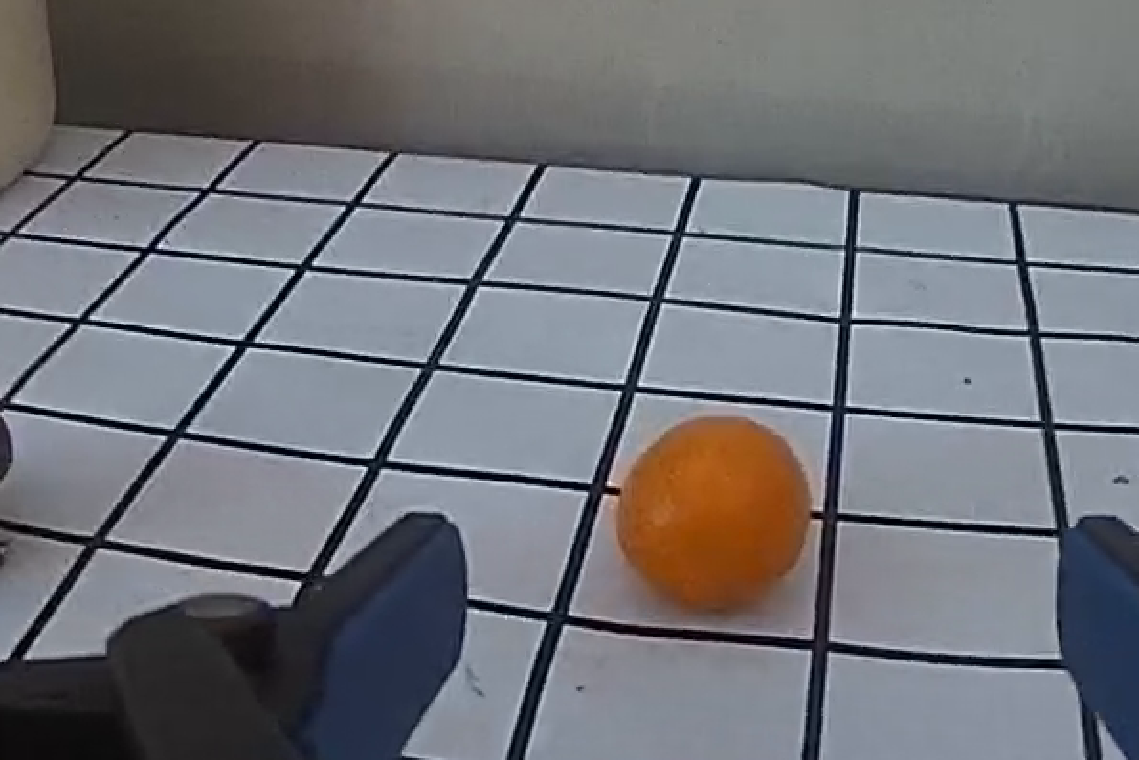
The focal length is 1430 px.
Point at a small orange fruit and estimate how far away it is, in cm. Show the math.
Location: (720, 498)
Edge pixels: (647, 580), (785, 442)
Span in the image = √((785 − 647)² + (580 − 442)²) = 195 px
Physical span ≈ 3.4 cm
Distance = focal length × physical span ÷ span in the image = 1430 × 3.4 ÷ 195 = 24.9 cm
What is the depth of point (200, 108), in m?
0.465
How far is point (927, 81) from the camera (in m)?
0.442
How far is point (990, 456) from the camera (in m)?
0.303
